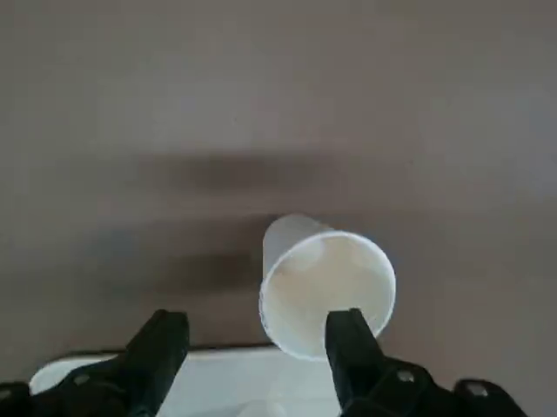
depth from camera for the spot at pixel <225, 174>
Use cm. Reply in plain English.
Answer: Close to 27.1 centimeters.
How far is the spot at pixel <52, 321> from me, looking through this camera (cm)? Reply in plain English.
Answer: It's 26.9 centimeters away.
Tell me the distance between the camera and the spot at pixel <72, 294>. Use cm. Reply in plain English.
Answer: Close to 26.8 centimeters.
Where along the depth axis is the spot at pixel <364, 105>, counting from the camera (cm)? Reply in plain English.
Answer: It's 28.0 centimeters away.
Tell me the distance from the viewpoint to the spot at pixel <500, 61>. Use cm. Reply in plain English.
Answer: Around 29.3 centimeters.
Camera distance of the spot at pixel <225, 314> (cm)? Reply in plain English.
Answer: Estimated at 29.2 centimeters.
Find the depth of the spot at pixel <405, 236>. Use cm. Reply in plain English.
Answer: The depth is 30.7 centimeters.
